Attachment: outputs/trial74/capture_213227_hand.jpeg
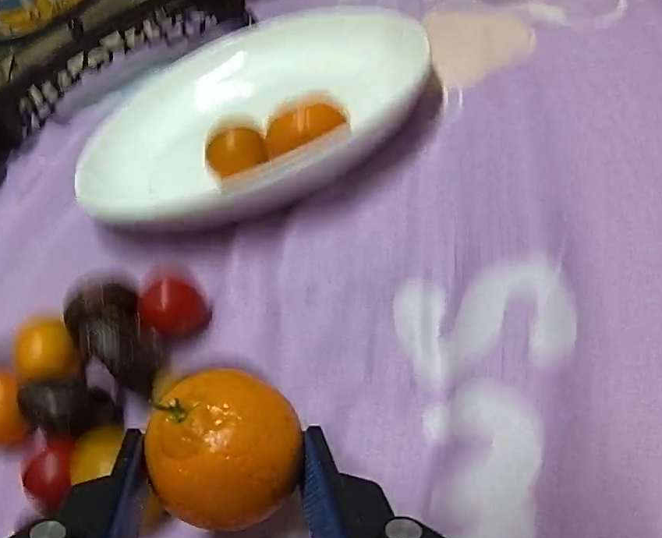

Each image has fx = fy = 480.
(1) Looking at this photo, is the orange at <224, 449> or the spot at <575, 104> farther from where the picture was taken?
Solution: Between the orange at <224, 449> and the spot at <575, 104>, the greater distance from the camera belongs to the spot at <575, 104>.
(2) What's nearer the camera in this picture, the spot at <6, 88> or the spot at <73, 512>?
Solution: Comparing how far the spot at <6, 88> and the spot at <73, 512> are from the camera, the nearer is the spot at <73, 512>.
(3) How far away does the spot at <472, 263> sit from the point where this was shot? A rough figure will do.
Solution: The camera is separated from the spot at <472, 263> by 18 centimeters.
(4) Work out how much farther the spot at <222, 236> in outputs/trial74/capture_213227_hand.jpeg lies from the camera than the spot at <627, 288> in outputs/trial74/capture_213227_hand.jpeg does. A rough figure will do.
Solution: Behind the spot at <627, 288> in outputs/trial74/capture_213227_hand.jpeg, at a greater camera distance, sits the spot at <222, 236> in outputs/trial74/capture_213227_hand.jpeg, by 10 centimeters.
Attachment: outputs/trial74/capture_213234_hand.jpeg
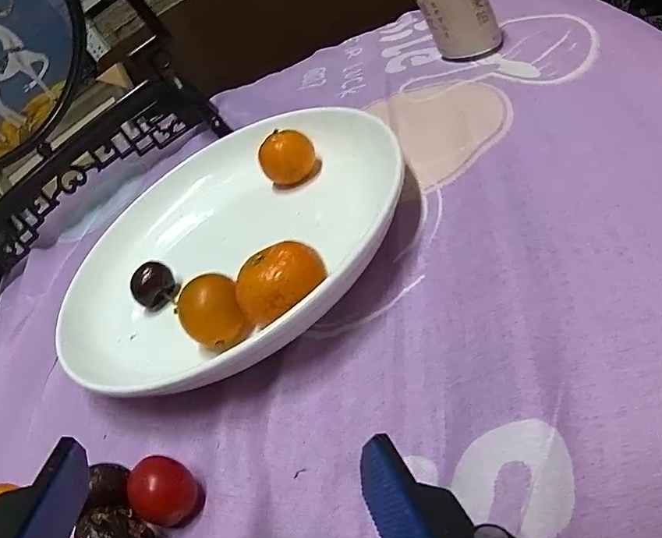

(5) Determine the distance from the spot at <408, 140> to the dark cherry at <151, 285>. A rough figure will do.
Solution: Measured point to point, the spot at <408, 140> and the dark cherry at <151, 285> are 20 centimeters apart.
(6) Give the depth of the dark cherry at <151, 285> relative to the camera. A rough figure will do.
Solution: The dark cherry at <151, 285> lies at roughly 29 centimeters from the camera.
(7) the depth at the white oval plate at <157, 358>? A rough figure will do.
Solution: In camera coordinates, the white oval plate at <157, 358> has a depth of 26 centimeters.
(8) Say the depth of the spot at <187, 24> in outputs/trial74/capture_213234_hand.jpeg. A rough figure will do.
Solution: The spot at <187, 24> in outputs/trial74/capture_213234_hand.jpeg is at a depth of 108 centimeters.
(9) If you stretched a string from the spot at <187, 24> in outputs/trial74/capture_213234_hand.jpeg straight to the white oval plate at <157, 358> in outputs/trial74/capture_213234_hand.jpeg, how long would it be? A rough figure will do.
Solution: A straight line from the spot at <187, 24> in outputs/trial74/capture_213234_hand.jpeg to the white oval plate at <157, 358> in outputs/trial74/capture_213234_hand.jpeg would be 109 centimeters long.
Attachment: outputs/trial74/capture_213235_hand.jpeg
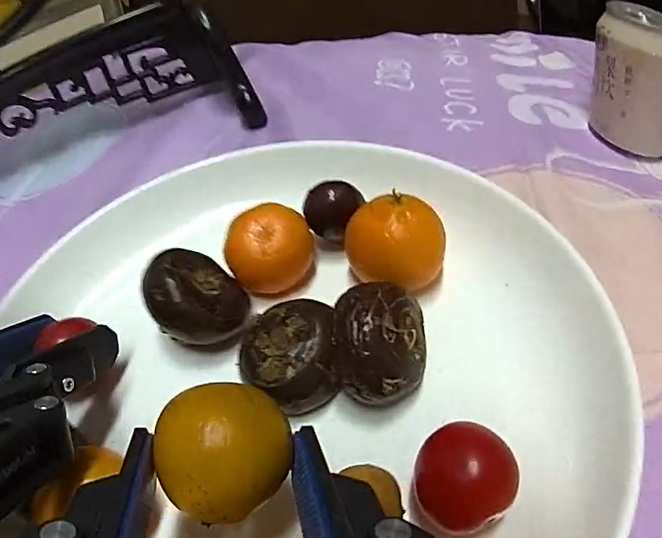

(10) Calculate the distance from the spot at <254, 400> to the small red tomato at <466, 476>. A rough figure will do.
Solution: Measured in 3D, the distance from the spot at <254, 400> to the small red tomato at <466, 476> is 6 centimeters.
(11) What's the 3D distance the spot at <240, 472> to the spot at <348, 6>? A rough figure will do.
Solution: The spot at <348, 6> lies at a distance from the spot at <240, 472> of about 99 centimeters.
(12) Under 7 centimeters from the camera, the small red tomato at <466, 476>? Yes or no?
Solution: No
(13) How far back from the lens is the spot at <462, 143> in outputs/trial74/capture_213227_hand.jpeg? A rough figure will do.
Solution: The spot at <462, 143> in outputs/trial74/capture_213227_hand.jpeg is at a depth of 24 centimeters.
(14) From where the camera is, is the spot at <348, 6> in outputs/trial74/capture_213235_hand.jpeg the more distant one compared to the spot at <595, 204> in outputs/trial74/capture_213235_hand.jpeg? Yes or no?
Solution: Yes
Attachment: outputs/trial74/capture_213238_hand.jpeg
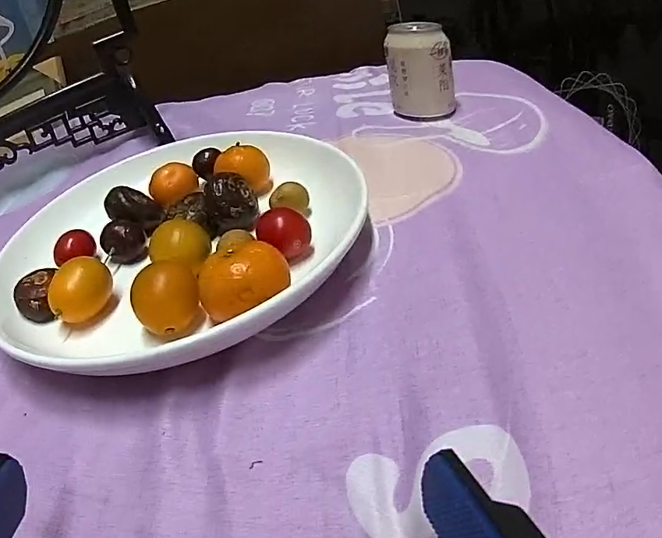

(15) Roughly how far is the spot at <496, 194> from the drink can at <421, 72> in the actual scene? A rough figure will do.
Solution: Taking depth into account, the spot at <496, 194> and the drink can at <421, 72> are 17 centimeters apart.
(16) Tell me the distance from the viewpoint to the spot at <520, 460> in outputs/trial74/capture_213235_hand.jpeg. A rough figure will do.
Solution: The z-distance from the camera to the spot at <520, 460> in outputs/trial74/capture_213235_hand.jpeg is 14 centimeters.
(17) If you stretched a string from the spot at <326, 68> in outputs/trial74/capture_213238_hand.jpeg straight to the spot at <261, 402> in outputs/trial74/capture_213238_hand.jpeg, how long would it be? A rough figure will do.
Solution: The Euclidean distance from the spot at <326, 68> in outputs/trial74/capture_213238_hand.jpeg to the spot at <261, 402> in outputs/trial74/capture_213238_hand.jpeg measures 105 centimeters.
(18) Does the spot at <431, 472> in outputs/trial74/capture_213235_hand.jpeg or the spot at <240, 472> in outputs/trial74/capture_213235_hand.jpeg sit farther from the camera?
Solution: For the spot at <431, 472> in outputs/trial74/capture_213235_hand.jpeg versus the spot at <240, 472> in outputs/trial74/capture_213235_hand.jpeg, the deeper object is the spot at <431, 472> in outputs/trial74/capture_213235_hand.jpeg.
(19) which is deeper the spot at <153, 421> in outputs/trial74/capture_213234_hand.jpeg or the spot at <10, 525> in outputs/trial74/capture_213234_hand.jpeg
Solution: Given the spot at <153, 421> in outputs/trial74/capture_213234_hand.jpeg and the spot at <10, 525> in outputs/trial74/capture_213234_hand.jpeg, the farther one from the lens is the spot at <153, 421> in outputs/trial74/capture_213234_hand.jpeg.
